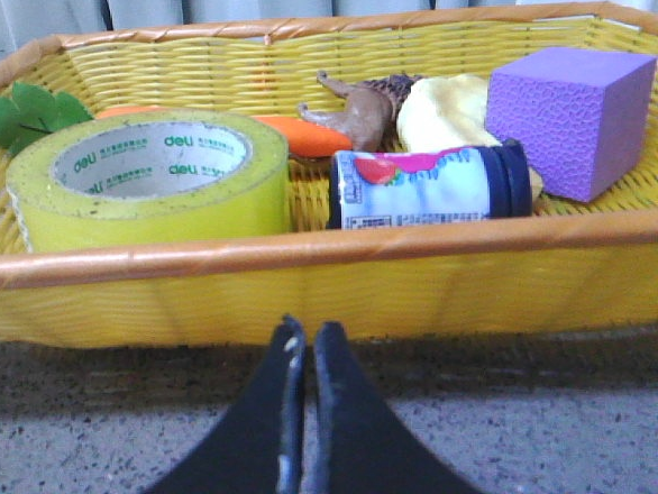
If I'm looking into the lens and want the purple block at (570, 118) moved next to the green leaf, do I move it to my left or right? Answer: right
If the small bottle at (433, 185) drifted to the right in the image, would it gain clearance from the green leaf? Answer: yes
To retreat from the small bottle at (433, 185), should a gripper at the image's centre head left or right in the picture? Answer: left
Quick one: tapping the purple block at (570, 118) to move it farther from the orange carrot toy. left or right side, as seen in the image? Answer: left
